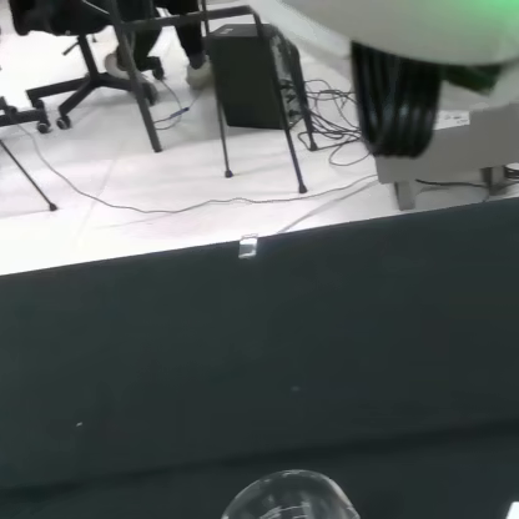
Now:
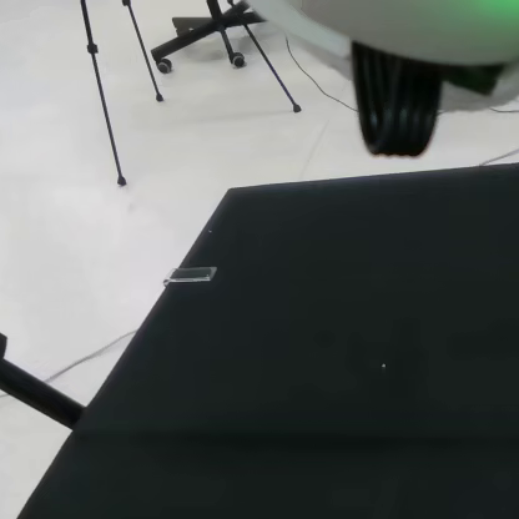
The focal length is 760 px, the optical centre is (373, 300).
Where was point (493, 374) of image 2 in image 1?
[173, 418]
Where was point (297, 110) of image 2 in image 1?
[53, 209]
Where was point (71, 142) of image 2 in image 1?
out of view
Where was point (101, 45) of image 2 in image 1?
out of view
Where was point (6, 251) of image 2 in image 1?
out of view
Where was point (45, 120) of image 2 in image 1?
out of view
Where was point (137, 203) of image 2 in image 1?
out of view
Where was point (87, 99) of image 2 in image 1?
out of view
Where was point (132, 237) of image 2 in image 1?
out of view
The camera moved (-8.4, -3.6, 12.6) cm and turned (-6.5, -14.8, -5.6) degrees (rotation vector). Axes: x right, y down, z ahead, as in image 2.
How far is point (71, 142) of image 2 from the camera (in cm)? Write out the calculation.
In image 1: out of view, so can't triangulate
Depth by eye: about 292.2 cm
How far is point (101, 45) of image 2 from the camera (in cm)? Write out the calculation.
In image 1: out of view, so can't triangulate
Depth by eye: about 375.2 cm
